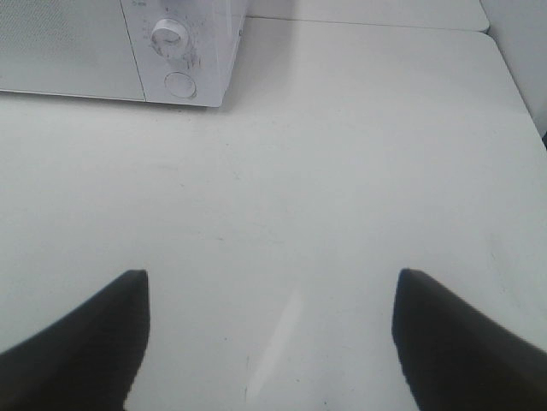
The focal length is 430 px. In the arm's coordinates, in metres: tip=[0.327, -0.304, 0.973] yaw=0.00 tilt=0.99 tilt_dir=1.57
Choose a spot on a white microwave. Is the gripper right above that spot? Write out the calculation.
White microwave: at (141, 50)
Spot straight below the gripper: below the picture
Offset right in the picture ≈ -0.137 m
Offset up in the picture ≈ 0.351 m
Picture right, in the arm's axes = (cos(yaw), sin(yaw)) = (cos(0.00), sin(0.00)) = (1.000, 0.000)
Picture up, in the arm's axes = (-sin(yaw), cos(yaw)) = (0.000, 1.000)
Move = offset right × picture right + offset up × picture up = -0.137 × (1.000, 0.000) + 0.351 × (0.000, 1.000) = (-0.137, 0.351) m
Target = tip + move = (0.327, -0.304) + (-0.137, 0.351) = (0.190, 0.047) m
Distance to move = √((-0.137)² + 0.351²) = 0.377 m
Lined up (within 0.02 m)? 0.377 ≥ 0.02, so no
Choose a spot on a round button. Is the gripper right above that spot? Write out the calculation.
Round button: at (181, 86)
Spot straight below the gripper: below the picture
Offset right in the picture ≈ -0.099 m
Offset up in the picture ≈ 0.344 m
Picture right, in the arm's axes = (cos(yaw), sin(yaw)) = (cos(0.00), sin(0.00)) = (1.000, 0.000)
Picture up, in the arm's axes = (-sin(yaw), cos(yaw)) = (0.000, 1.000)
Move = offset right × picture right + offset up × picture up = -0.099 × (1.000, 0.000) + 0.344 × (0.000, 1.000) = (-0.099, 0.344) m
Target = tip + move = (0.327, -0.304) + (-0.099, 0.344) = (0.228, 0.040) m
Distance to move = √((-0.099)² + 0.344²) = 0.358 m
Lined up (within 0.02 m)? 0.358 ≥ 0.02, so no
